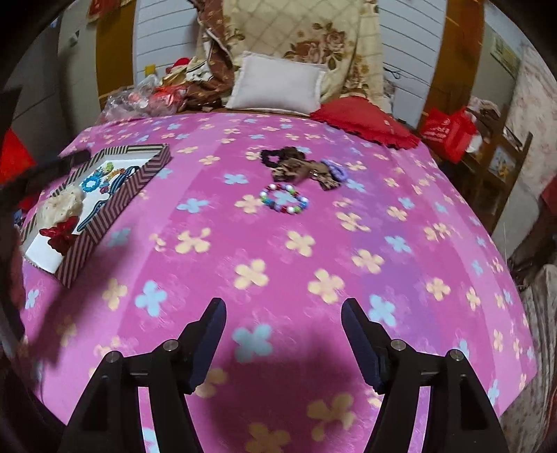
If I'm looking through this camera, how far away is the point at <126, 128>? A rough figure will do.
Its depth is about 22 inches.

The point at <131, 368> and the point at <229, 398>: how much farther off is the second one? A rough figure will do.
3 inches behind.

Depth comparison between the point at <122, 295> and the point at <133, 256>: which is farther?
The point at <133, 256> sits farther back.

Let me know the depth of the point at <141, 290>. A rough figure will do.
Its depth is about 8 inches.

